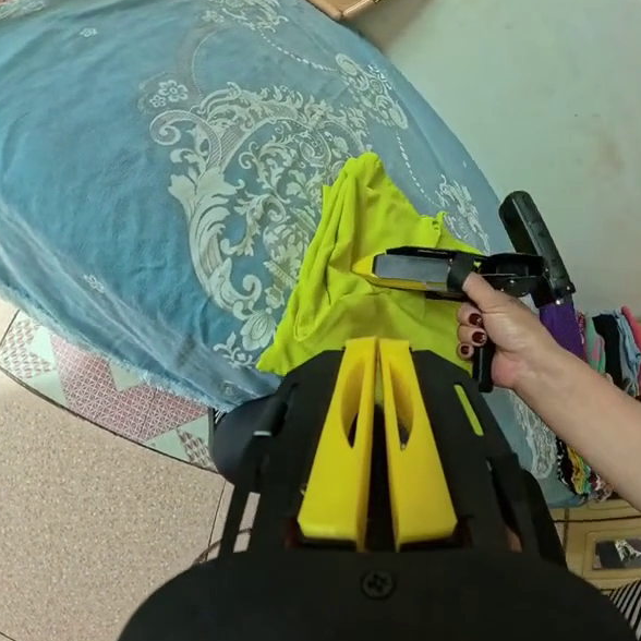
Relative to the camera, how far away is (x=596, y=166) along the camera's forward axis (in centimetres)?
119.9

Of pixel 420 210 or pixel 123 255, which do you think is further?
pixel 420 210

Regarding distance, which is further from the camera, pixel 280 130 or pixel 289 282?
pixel 280 130

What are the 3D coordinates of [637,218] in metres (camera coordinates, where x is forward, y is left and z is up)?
(1.272, -2.078, 0.785)

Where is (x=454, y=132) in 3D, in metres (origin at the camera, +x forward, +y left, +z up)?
(1.450, -0.702, 1.091)

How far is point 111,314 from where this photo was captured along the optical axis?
0.464m

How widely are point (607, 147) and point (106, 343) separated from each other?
2.378m

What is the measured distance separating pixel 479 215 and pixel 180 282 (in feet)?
4.397

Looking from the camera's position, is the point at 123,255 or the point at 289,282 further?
the point at 289,282

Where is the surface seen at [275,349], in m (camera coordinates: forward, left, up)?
(0.401, 0.060, -0.037)

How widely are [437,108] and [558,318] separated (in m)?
1.427

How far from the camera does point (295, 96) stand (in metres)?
0.676

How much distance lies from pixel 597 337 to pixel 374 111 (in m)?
2.153

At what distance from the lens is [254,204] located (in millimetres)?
496

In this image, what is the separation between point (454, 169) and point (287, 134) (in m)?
0.958

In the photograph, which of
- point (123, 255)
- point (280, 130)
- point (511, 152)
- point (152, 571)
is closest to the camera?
point (123, 255)

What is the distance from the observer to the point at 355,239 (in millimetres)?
551

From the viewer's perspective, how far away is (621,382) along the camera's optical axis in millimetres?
1387

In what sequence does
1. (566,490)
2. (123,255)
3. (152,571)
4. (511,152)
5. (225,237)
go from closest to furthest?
(123,255) → (225,237) → (152,571) → (566,490) → (511,152)

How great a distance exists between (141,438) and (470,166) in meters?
1.980

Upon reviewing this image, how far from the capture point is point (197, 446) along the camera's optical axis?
3.615 feet

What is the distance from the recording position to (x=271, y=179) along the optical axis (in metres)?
0.540

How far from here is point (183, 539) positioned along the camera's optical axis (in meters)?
0.928
